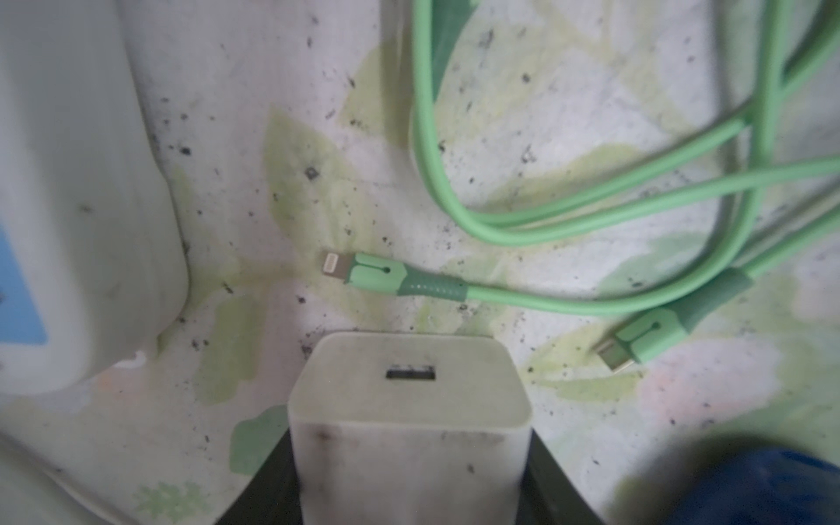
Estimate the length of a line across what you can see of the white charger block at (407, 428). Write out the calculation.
Real size: about 5.0 cm
Edges: (290, 428), (530, 428)
Apparent size = 530 - 290 = 240 px
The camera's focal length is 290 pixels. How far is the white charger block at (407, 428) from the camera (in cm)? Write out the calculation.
Distance from the camera = focal length * real size / apparent size = 290 * 5.0 / 240 = 6.0 cm
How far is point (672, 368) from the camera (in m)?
0.087
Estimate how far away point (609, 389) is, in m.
0.091
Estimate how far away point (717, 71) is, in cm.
6.5
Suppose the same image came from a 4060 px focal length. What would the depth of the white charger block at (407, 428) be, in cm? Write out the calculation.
Distance from the camera = focal length * real size / apparent size = 4060 * 5.0 / 240 = 84.6 cm
